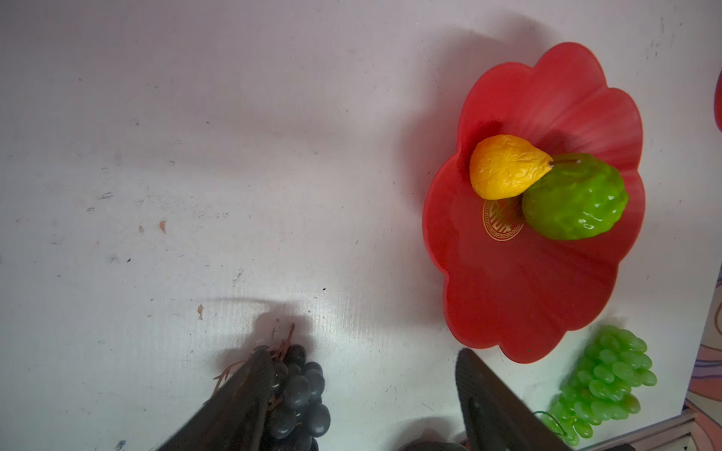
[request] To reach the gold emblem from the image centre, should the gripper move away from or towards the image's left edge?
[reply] away from
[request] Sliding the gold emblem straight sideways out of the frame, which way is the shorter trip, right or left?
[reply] right
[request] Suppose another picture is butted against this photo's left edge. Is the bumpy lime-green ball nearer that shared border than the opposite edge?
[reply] no
